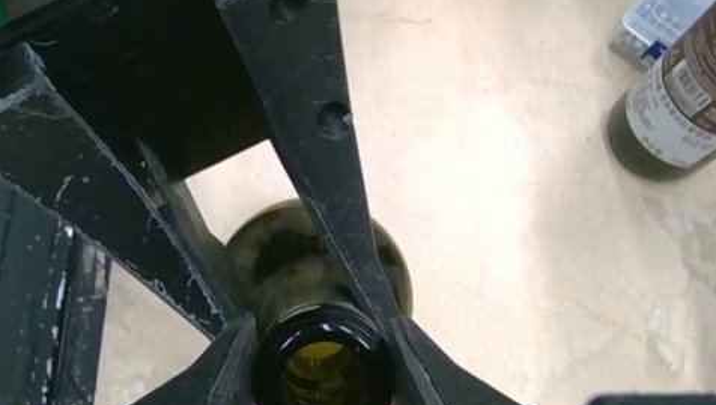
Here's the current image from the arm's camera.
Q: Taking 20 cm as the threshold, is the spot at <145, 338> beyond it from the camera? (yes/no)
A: yes
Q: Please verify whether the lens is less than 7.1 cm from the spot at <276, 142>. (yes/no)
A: no
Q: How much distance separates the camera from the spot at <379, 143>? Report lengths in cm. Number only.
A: 46.2
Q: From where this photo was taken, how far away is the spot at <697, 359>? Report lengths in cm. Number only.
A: 43.5
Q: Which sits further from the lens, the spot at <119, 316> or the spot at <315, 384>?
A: spot at <119, 316>
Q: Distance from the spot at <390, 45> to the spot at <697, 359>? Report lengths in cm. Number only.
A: 30.0
